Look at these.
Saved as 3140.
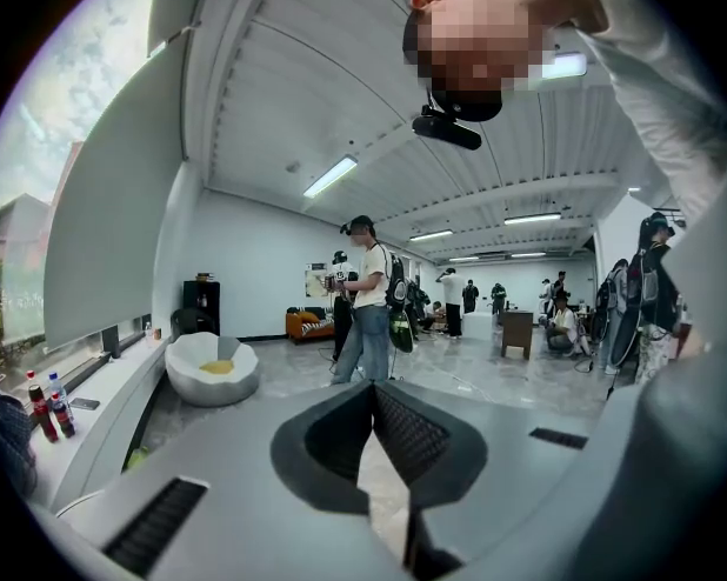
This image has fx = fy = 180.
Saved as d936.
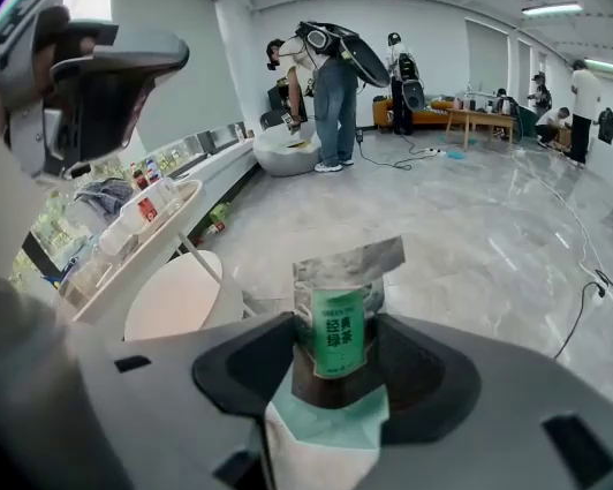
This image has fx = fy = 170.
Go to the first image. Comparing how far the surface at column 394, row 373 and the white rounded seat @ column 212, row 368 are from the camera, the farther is the surface at column 394, row 373.
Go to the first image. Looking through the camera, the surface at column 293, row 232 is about 3.58 metres away.
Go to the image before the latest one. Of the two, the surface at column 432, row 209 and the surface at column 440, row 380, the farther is the surface at column 432, row 209.
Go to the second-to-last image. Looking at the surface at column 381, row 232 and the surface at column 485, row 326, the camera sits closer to the surface at column 485, row 326.
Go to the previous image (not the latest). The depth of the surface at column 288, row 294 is 3.56 metres.
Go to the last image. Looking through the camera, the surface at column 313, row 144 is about 1.58 metres away.
